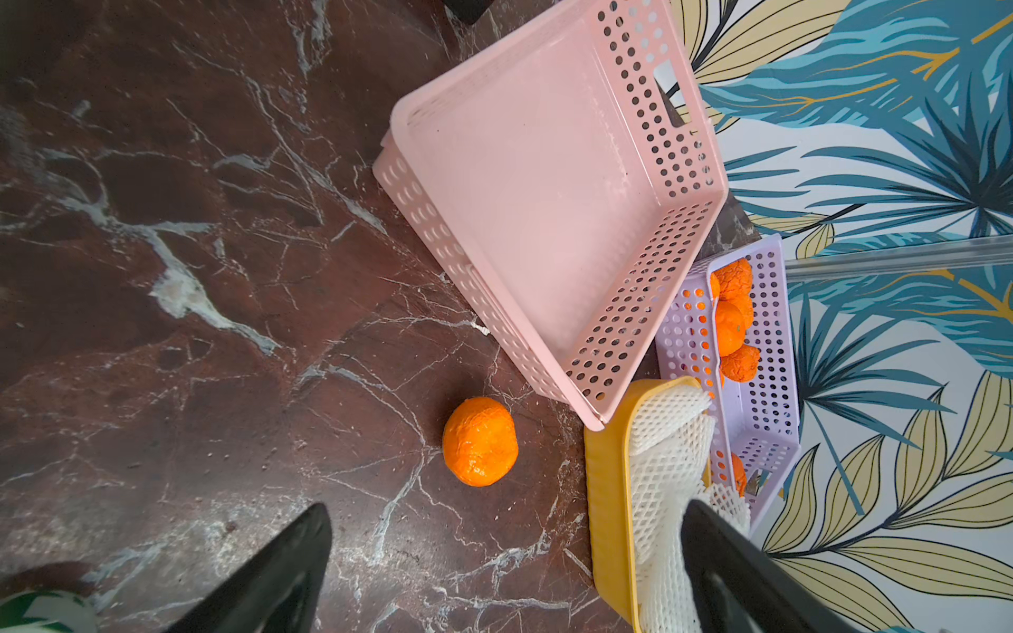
In image coordinates, must the orange located at (480, 433) move up or down to reach the pink basket located at (561, 199)? up
where is the yellow tray located at (607, 444) relative to the pink basket located at (561, 199) in camera left/right, up/down, forward/back terms? [inches] Count left and up and forward as positive. [-1.7, -9.2, -0.7]
Would the orange located at (480, 433) be narrow enough for fingers opened to 1 inch? Reply YES or NO. NO.
